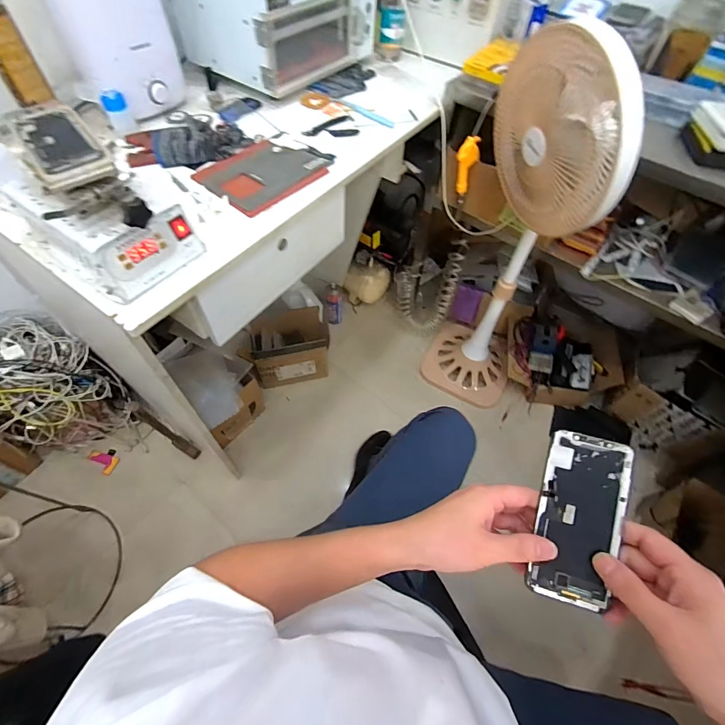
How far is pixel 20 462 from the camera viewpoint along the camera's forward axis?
105.7 cm

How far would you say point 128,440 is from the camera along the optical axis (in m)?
1.17

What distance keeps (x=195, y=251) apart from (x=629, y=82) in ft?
2.15

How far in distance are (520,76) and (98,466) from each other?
1432mm

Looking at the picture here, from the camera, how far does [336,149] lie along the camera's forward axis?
76.8 cm

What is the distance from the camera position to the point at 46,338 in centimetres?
106.0

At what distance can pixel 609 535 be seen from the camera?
12.65 inches

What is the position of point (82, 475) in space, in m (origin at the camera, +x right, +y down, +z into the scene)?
(-0.842, 0.340, 1.142)

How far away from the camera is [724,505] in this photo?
0.96 meters

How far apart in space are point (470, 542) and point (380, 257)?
114.6 cm

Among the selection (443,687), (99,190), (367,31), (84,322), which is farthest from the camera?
(84,322)

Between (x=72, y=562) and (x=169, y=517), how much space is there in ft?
1.05

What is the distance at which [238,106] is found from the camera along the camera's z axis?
0.84m

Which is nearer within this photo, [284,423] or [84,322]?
[84,322]

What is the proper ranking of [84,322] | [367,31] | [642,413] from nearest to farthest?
[367,31]
[84,322]
[642,413]

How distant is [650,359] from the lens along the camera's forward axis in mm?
1199

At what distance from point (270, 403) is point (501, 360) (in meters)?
0.82

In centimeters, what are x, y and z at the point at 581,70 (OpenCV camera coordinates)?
(31.9, -42.6, 55.3)

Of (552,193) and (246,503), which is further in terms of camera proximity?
(246,503)

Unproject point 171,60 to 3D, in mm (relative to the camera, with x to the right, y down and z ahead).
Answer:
(-388, -611, 769)

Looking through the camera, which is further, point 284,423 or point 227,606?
point 284,423

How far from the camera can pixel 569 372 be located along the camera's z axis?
1.24 metres

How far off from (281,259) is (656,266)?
0.89 meters
